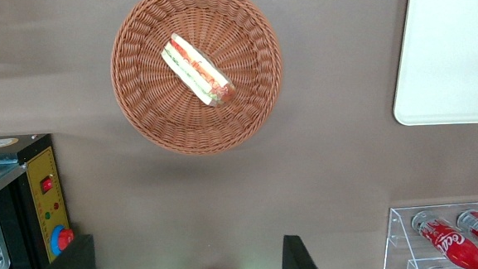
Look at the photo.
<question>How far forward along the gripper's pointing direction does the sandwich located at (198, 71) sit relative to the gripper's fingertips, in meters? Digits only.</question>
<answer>0.365</answer>
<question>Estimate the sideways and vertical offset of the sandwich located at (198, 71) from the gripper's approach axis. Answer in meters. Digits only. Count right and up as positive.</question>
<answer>(-0.012, 0.098)</answer>
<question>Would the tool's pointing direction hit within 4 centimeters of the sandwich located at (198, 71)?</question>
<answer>no</answer>
